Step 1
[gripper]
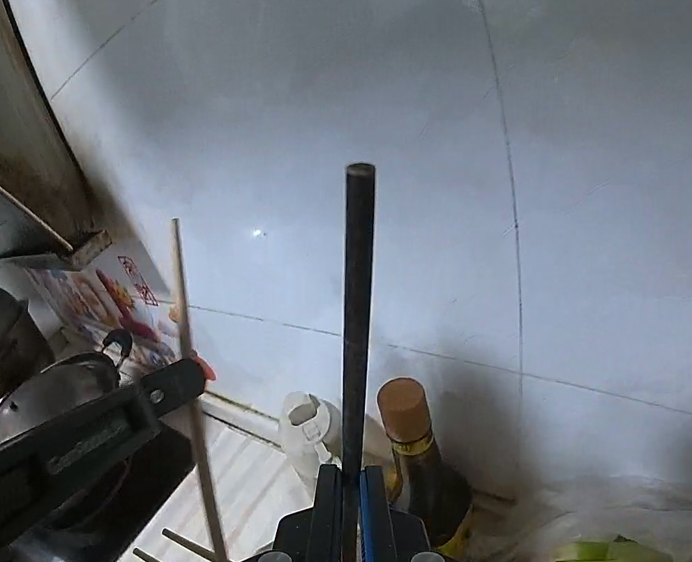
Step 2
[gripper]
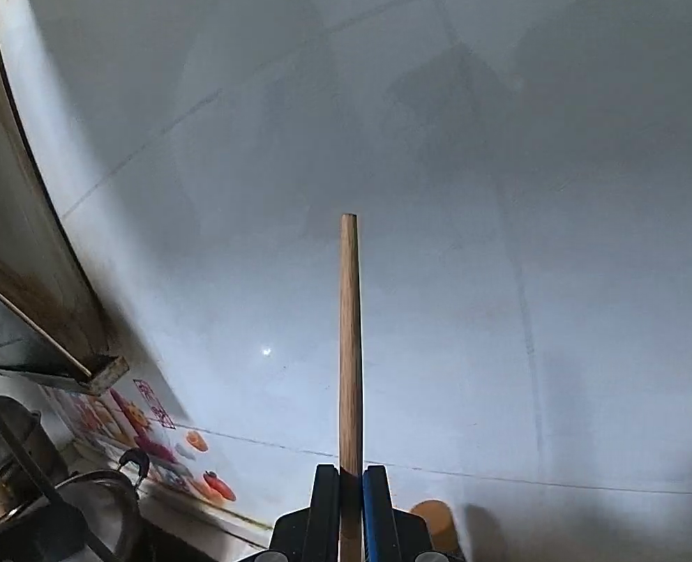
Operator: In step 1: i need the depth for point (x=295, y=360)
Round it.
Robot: 42 centimetres
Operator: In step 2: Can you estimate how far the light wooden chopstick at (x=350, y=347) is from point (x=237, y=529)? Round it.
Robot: 59 centimetres
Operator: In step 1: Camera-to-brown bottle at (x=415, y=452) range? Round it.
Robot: 28 centimetres
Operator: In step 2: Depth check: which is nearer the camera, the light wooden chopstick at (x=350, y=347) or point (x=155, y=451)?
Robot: The light wooden chopstick at (x=350, y=347)
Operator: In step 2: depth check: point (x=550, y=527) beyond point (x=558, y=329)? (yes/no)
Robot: Yes
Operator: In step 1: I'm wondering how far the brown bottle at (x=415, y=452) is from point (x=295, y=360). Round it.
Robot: 17 centimetres
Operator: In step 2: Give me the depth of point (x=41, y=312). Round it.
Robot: 39 centimetres
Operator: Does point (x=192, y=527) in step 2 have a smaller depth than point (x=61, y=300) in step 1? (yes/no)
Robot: Yes
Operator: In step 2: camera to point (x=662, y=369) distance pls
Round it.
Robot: 17 centimetres
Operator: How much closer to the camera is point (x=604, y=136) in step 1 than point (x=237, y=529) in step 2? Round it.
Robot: 41 centimetres
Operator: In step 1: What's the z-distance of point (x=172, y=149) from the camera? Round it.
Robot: 32 centimetres
